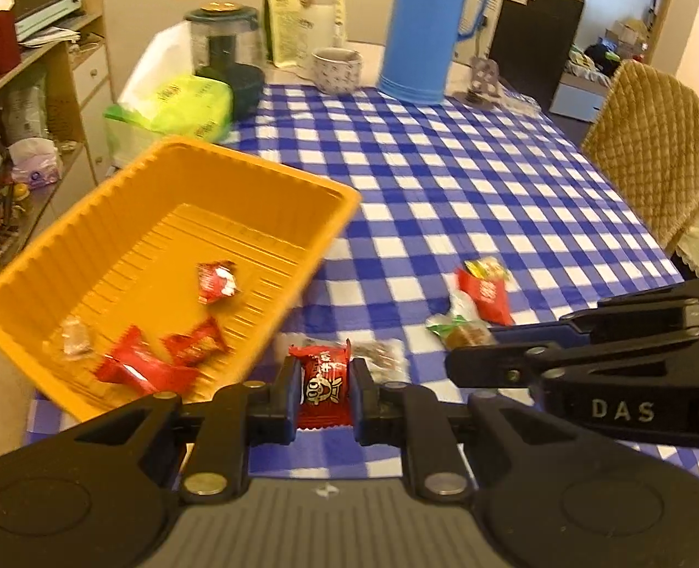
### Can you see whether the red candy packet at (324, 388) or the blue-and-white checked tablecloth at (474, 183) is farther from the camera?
the blue-and-white checked tablecloth

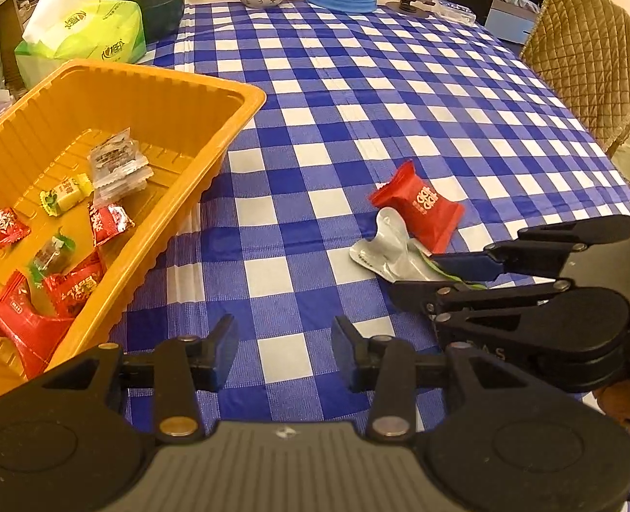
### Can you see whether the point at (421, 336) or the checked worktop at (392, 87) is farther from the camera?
the checked worktop at (392, 87)

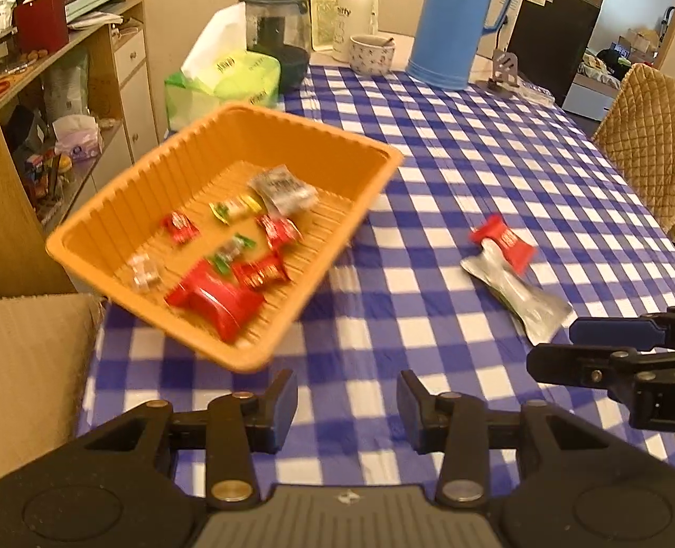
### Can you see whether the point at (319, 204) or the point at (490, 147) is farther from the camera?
the point at (490, 147)

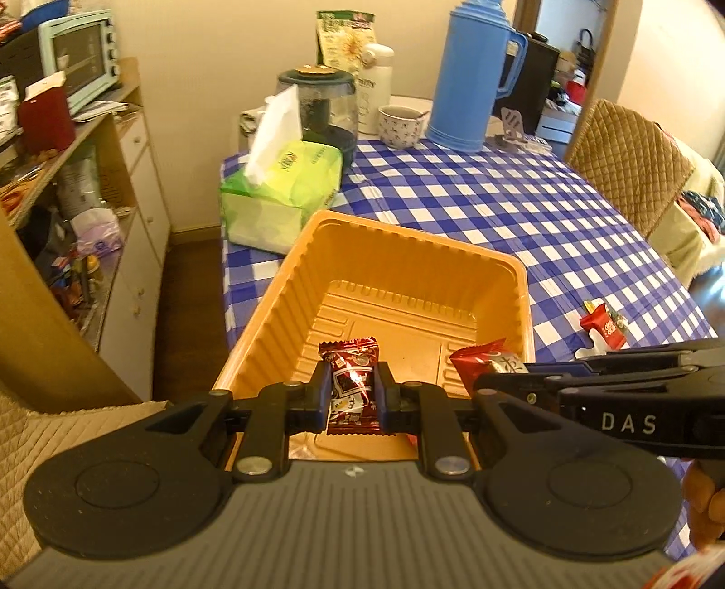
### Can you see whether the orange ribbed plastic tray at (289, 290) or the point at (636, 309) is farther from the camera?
the point at (636, 309)

